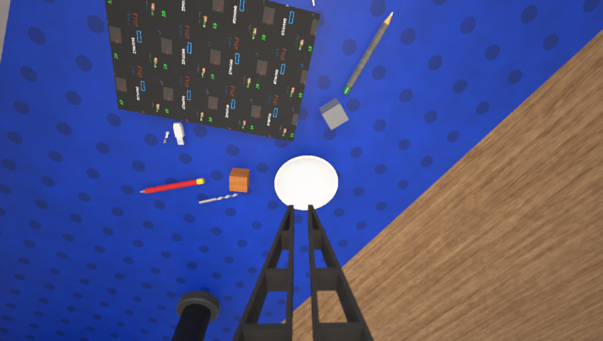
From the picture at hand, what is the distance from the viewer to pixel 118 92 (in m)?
0.327

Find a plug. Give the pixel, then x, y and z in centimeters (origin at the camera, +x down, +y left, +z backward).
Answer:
(179, 133), at (-5.4, 17.7, -36.6)

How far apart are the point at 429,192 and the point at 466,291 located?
1127 millimetres

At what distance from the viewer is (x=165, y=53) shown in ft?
1.009

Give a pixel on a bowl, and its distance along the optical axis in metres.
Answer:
(306, 182), 0.420 metres

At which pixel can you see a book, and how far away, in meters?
(212, 61), 0.314 meters

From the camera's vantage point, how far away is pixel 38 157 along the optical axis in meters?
0.386

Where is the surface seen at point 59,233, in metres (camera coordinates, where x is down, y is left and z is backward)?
(0.114, 0.439, -0.457)

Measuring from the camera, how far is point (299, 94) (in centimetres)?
33.6

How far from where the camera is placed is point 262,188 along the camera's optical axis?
427 millimetres

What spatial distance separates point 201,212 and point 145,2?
12.23 inches

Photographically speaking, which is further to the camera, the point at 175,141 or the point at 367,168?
the point at 367,168

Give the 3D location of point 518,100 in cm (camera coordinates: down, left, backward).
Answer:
(-10.3, -32.0, -37.2)

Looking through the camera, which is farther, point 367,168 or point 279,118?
point 367,168

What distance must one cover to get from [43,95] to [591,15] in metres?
0.730

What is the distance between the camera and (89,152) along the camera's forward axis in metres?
0.385

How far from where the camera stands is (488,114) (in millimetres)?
380

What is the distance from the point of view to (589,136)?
1439 mm

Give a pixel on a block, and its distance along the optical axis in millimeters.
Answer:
[333, 114], 335 millimeters

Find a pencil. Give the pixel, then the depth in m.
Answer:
[367,55], 0.327 m

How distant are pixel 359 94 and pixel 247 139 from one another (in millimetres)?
178
